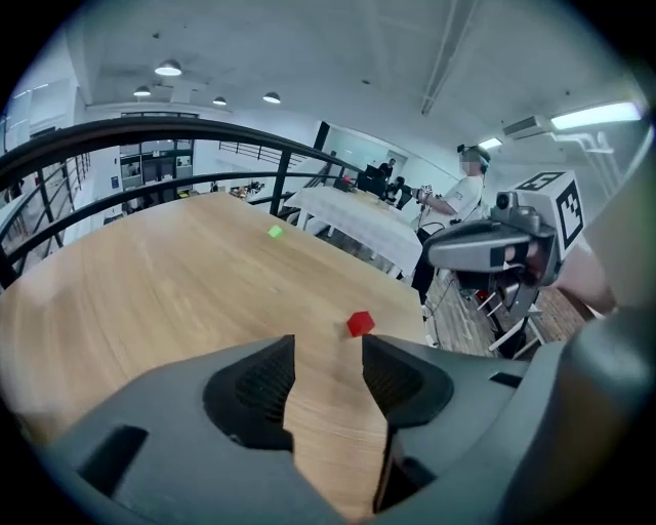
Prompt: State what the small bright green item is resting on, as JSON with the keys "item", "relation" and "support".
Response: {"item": "small green item", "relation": "on", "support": "wooden table"}

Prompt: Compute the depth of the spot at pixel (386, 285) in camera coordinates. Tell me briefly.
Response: Roughly 389 millimetres from the viewpoint.

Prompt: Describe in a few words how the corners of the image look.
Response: Dark, with a rounded fisheye vignette.

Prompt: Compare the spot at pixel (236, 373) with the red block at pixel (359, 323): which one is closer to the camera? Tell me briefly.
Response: It looks like the spot at pixel (236, 373) is nearer.

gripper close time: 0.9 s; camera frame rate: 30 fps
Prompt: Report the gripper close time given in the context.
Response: 0.9 s

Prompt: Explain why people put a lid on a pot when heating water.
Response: A lid keeps the heat and steam in, so the water boils faster.

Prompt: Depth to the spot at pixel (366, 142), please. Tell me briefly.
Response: The camera is 4502 millimetres from the spot at pixel (366, 142).

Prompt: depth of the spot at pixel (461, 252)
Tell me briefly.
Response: Depth: 109 millimetres.

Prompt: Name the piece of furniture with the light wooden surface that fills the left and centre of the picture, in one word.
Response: Table

